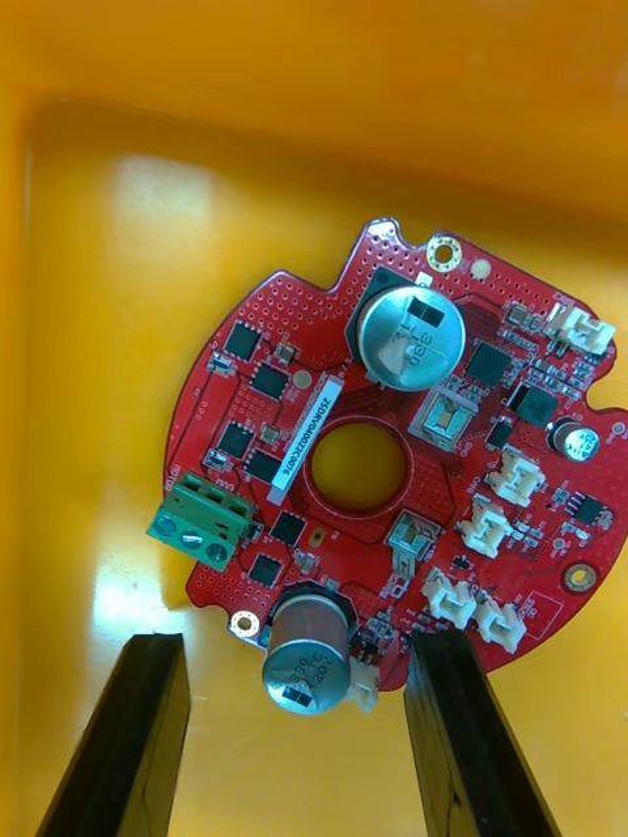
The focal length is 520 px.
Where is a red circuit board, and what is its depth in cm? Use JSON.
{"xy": [356, 556], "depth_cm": 10.4}
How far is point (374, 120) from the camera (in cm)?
8.9
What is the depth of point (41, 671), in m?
0.117
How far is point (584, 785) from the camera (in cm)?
14.5
